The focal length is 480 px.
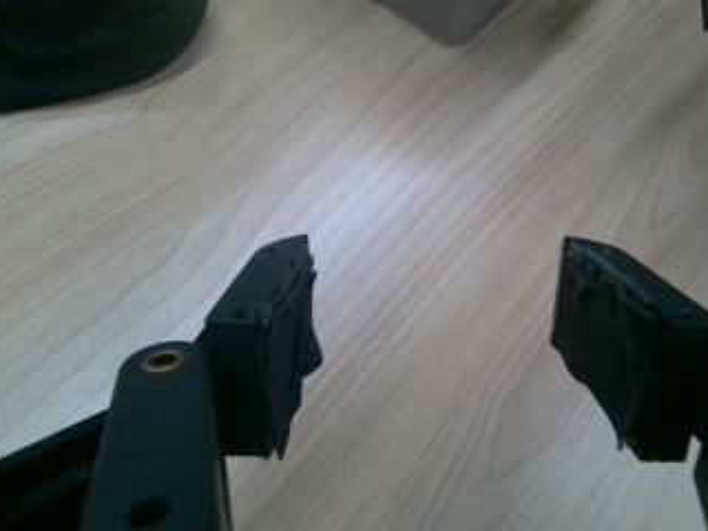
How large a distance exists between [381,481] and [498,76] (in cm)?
17.7

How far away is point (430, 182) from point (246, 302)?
4.96 inches

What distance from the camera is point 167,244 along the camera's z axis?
0.167m

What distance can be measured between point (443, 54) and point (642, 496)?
193 millimetres

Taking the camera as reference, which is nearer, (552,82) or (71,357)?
(71,357)

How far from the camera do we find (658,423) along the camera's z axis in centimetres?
7.3

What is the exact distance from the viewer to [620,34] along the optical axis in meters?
0.237

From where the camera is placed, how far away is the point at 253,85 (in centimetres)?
19.5

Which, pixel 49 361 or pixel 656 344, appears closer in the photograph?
pixel 656 344

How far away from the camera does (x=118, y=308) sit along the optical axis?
0.516 feet

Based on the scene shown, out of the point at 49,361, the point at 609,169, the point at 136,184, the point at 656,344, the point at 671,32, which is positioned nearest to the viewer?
the point at 656,344

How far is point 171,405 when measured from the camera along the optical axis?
0.208 feet

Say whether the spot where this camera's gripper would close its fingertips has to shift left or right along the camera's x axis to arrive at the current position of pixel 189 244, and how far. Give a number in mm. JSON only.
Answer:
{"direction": "left", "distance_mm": 73}

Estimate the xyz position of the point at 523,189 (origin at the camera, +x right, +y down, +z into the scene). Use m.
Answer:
(0.070, -0.032, 0.194)

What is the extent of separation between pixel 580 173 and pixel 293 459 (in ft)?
0.532

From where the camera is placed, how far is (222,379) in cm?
7.5

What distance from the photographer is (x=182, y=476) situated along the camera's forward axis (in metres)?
0.053

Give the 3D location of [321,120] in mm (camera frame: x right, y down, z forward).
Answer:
(-12, -58, 193)

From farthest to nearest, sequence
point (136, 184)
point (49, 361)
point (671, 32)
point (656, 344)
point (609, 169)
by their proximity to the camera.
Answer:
point (671, 32), point (609, 169), point (136, 184), point (49, 361), point (656, 344)

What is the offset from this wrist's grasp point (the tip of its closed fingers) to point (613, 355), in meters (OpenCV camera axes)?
(0.027, 0.014, -0.031)

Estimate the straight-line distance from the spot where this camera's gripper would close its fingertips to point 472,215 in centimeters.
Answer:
8.4

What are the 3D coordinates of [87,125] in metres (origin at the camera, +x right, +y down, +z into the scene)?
(-0.095, -0.051, 0.179)

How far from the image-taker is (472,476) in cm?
15.2

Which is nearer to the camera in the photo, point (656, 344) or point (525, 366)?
point (656, 344)

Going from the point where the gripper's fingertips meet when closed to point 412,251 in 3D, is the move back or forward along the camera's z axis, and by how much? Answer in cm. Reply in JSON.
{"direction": "forward", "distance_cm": 6.7}

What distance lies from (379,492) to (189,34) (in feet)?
0.589

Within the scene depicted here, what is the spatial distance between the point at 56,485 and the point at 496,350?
136 millimetres
